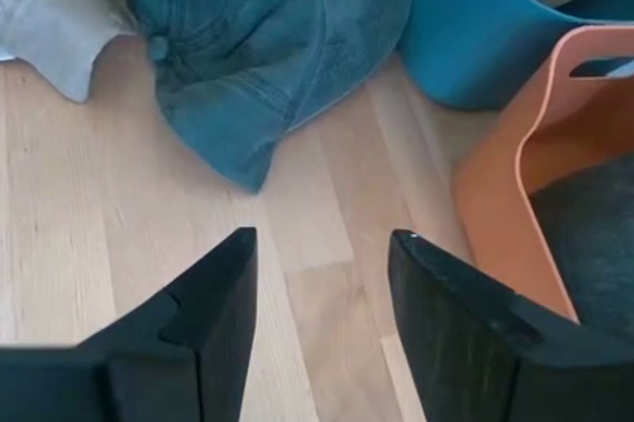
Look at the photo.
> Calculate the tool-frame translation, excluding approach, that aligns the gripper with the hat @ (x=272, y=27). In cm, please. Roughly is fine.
2 centimetres to the left / 4 centimetres up
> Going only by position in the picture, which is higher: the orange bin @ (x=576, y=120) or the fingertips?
The orange bin @ (x=576, y=120)
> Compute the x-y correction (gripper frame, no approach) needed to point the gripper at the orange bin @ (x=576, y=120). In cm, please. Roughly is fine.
20 centimetres to the right / 3 centimetres down
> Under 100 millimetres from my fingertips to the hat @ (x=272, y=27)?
No
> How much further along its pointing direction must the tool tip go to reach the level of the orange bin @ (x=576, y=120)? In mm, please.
Approximately 247 millimetres
